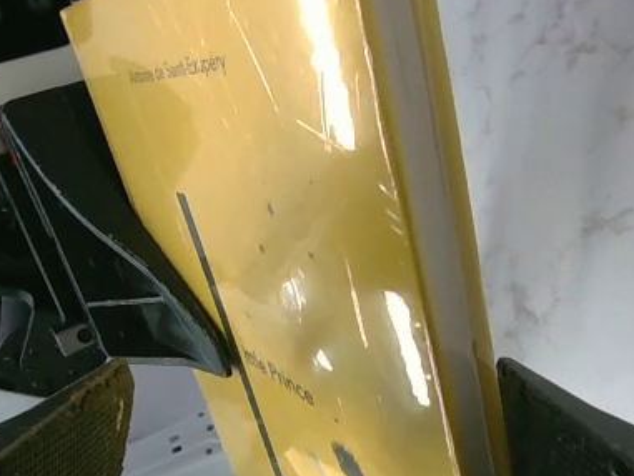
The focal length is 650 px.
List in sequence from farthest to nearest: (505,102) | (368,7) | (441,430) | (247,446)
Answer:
1. (505,102)
2. (247,446)
3. (441,430)
4. (368,7)

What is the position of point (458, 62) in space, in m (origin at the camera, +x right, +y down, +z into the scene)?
(0.101, -0.124, 0.470)

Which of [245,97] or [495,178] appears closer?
[245,97]

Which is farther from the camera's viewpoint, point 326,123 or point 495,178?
point 495,178

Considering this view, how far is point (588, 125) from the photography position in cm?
35.0

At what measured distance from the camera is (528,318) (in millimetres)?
413

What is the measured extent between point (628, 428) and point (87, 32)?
0.567 feet

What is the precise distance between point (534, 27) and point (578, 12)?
0.04 metres

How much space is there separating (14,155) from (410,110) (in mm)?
189

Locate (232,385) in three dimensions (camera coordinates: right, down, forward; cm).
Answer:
(-2.7, 4.8, 20.7)

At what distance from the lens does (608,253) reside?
34.3 centimetres

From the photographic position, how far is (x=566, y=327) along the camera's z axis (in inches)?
14.87

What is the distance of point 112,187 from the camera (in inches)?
8.84

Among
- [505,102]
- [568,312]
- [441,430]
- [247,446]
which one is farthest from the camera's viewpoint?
[505,102]

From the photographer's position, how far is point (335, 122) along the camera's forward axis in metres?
0.11

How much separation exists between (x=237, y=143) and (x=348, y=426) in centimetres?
6.8

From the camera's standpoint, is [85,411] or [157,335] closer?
[85,411]

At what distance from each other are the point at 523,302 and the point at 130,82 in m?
0.31

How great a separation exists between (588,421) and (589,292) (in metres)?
0.28

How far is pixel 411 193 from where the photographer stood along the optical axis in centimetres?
10.1

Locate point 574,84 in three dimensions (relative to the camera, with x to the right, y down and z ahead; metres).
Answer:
(0.140, -0.083, 0.357)

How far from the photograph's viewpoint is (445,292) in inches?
4.23

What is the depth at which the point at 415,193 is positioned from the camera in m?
0.10
